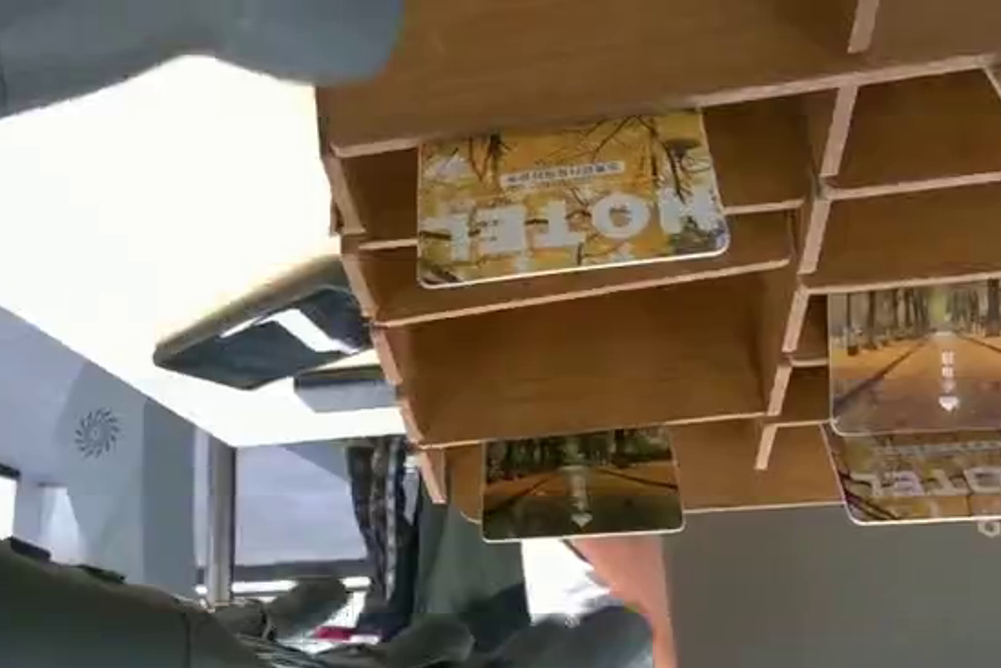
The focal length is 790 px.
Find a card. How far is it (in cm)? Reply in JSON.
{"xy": [580, 196], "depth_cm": 14.6}
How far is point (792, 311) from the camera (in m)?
0.193
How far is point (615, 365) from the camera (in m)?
0.239
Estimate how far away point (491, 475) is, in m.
0.234
